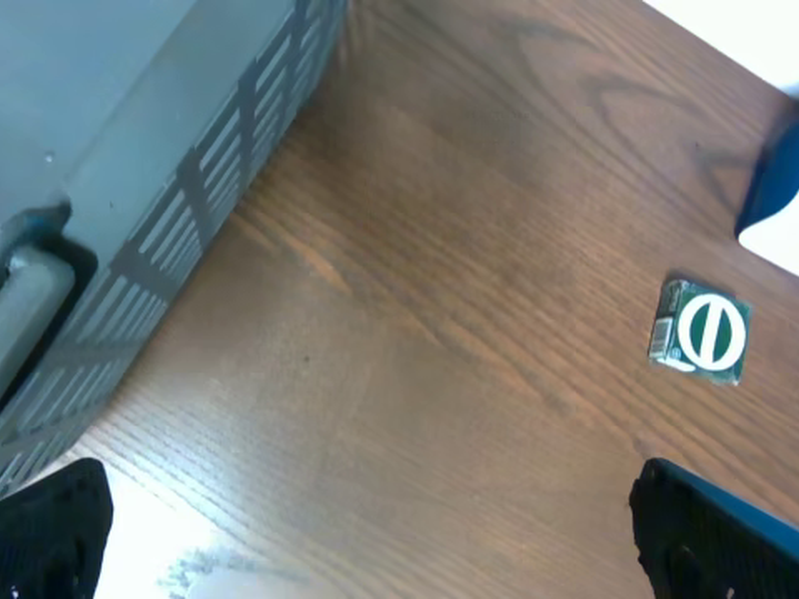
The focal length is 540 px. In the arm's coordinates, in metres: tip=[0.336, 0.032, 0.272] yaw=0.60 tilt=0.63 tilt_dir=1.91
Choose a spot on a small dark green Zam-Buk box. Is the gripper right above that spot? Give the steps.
Small dark green Zam-Buk box: at (698, 346)
Where the gripper would land: (286, 410)
Gap right in the picture ≈ 0.302 m
Gap up in the picture ≈ 0.049 m
Picture right, in the arm's axes = (cos(yaw), sin(yaw)) = (cos(0.60), sin(0.60)) = (0.825, 0.565)
Picture up, in the arm's axes = (-sin(yaw), cos(yaw)) = (-0.565, 0.825)
Move = gap right × picture right + gap up × picture up = 0.302 × (0.825, 0.565) + 0.049 × (-0.565, 0.825) = (0.221, 0.211) m
New position = tip + move = (0.336, 0.032) + (0.221, 0.211) = (0.557, 0.243) m
Distance to move = √(0.221² + 0.211²) = 0.306 m
Lined up (within 0.02 m)? 0.306 ≥ 0.02, so no
